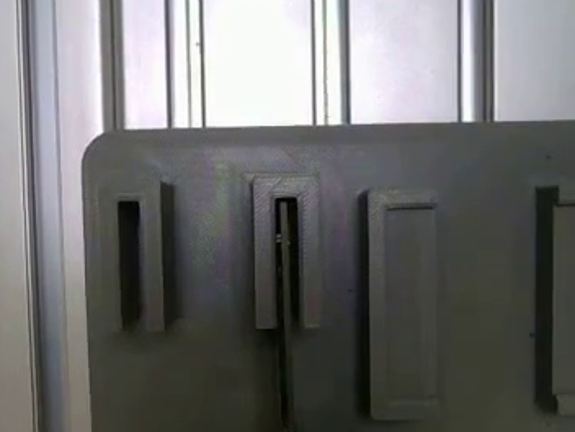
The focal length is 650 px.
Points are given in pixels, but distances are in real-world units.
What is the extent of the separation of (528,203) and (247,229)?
0.244 feet

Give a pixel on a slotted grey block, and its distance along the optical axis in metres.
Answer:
(286, 257), 0.151 metres

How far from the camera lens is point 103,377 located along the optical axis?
0.17 metres

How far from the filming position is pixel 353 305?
17.0cm

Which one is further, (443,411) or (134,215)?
(443,411)

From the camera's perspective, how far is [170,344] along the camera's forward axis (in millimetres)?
167

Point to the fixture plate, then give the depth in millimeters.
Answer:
(195, 411), 167 millimeters

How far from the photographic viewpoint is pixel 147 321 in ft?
0.48

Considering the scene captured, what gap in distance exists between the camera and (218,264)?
0.17 m

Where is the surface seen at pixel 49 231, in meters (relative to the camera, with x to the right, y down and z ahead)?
(-0.066, 0.004, 0.174)

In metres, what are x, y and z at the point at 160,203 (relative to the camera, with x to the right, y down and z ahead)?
(-0.029, -0.003, 0.148)

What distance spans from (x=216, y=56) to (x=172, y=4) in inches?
0.77

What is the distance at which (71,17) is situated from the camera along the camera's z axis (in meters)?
0.17

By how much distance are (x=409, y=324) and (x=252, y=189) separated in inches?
2.07

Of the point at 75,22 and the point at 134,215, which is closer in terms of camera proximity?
the point at 134,215

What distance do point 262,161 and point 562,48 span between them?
88 mm

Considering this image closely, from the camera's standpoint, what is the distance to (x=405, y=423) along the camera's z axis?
170 mm

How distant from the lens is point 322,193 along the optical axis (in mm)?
171
